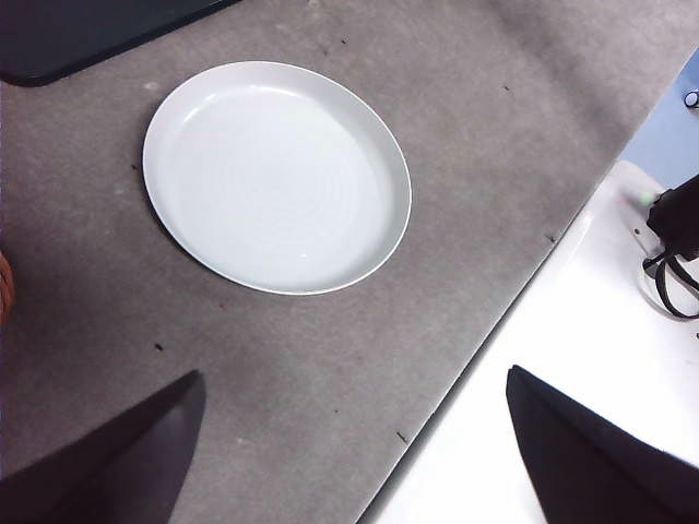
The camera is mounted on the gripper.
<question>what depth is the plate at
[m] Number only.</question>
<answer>0.359</answer>
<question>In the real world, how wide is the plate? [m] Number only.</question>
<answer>0.187</answer>
